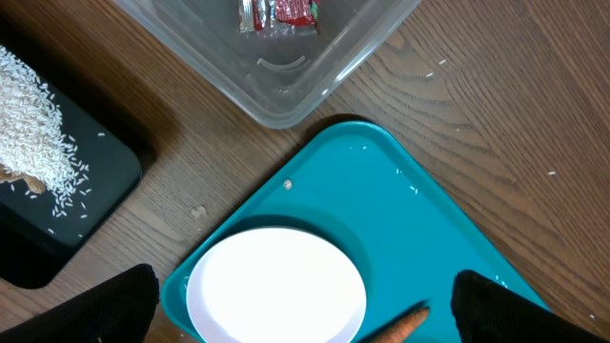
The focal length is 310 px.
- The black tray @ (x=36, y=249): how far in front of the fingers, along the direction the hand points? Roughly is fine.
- Still 17 cm.
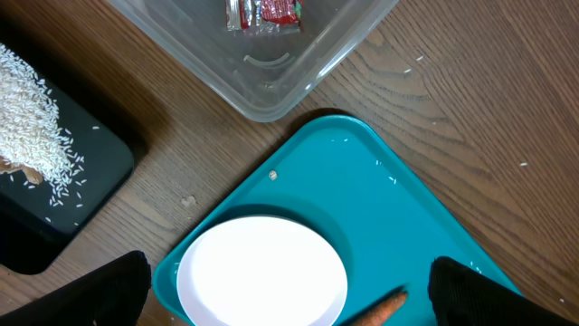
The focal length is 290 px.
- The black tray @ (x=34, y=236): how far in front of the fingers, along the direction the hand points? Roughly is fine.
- Still 17 cm.
